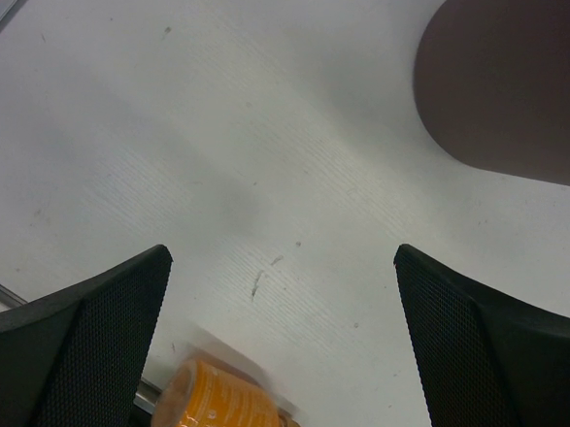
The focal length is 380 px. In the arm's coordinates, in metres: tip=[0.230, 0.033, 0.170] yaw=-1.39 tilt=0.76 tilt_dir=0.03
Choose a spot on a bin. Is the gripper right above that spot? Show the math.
Bin: at (525, 81)
Going straight down, the gripper lands at: (256, 220)
Offset right in the image ≈ 0.121 m
Offset up in the image ≈ 0.083 m
Image right, in the arm's axes = (cos(yaw), sin(yaw)) = (cos(-1.39), sin(-1.39)) = (0.180, -0.984)
Image up, in the arm's axes = (-sin(yaw), cos(yaw)) = (0.984, 0.180)
Move = offset right · image right + offset up · image up = 0.121 · (0.180, -0.984) + 0.083 · (0.984, 0.180) = (0.103, -0.104) m
Goal = tip + move = (0.230, 0.033) + (0.103, -0.104) = (0.333, -0.071) m
Distance to move = √(0.103² + (-0.104)²) = 0.146 m
Lined up (within 0.02 m)? 0.146 ≥ 0.02, so no
